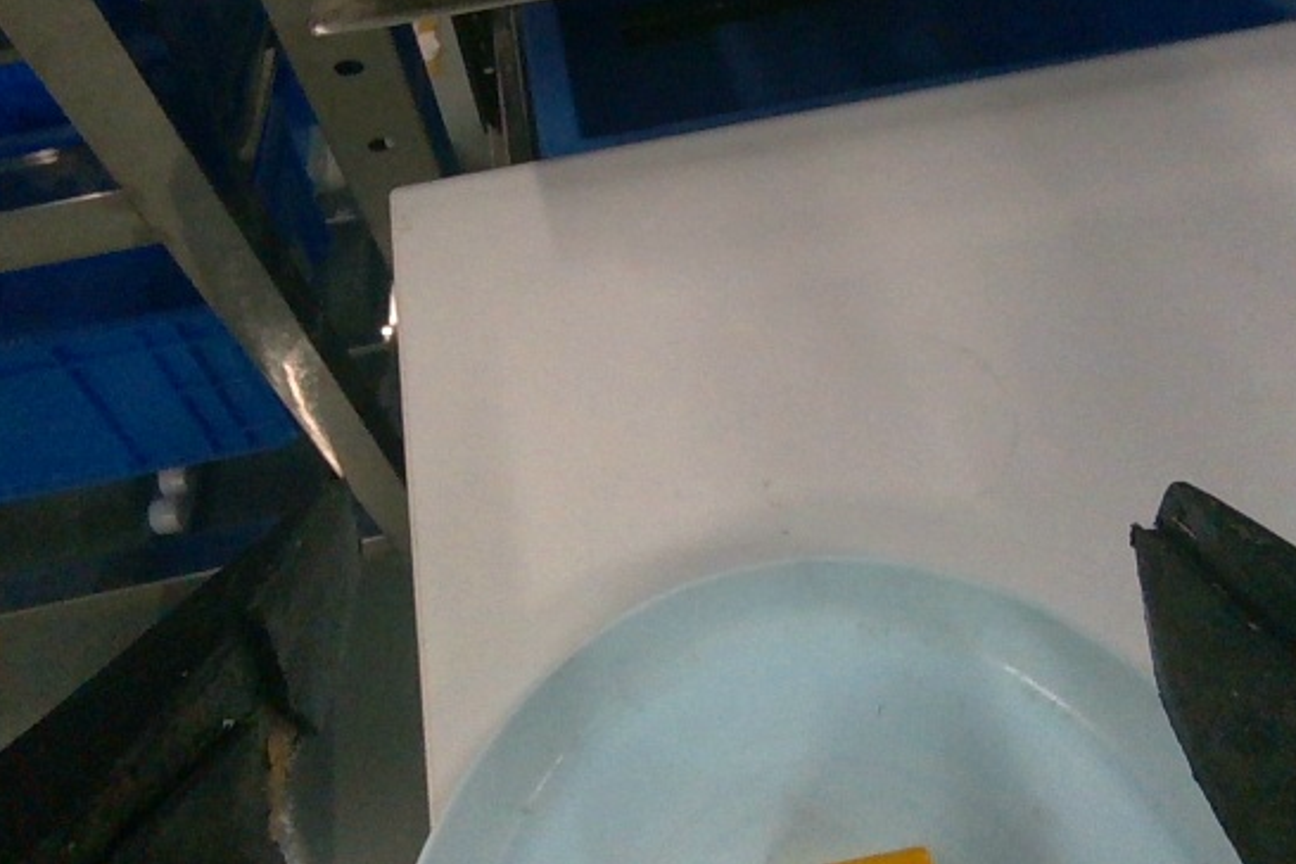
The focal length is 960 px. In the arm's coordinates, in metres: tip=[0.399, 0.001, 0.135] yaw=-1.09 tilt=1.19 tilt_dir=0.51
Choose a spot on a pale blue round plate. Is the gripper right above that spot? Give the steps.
Pale blue round plate: at (796, 713)
Spot straight below the gripper: (744, 808)
Error right in the image ≈ 0.012 m
Error up in the image ≈ 0.019 m
Image right, in the arm's axes = (cos(yaw), sin(yaw)) = (cos(-1.09), sin(-1.09)) = (0.462, -0.887)
Image up, in the arm's axes = (-sin(yaw), cos(yaw)) = (0.887, 0.462)
Move = error right × image right + error up × image up = 0.012 × (0.462, -0.887) + 0.019 × (0.887, 0.462) = (0.022, -0.002) m
Target = tip + move = (0.399, 0.001) + (0.022, -0.002) = (0.421, -0.001) m
Distance to move = √(0.022² + (-0.002)²) = 0.022 m
Lined up (within 0.02 m)? 0.022 ≥ 0.02, so no
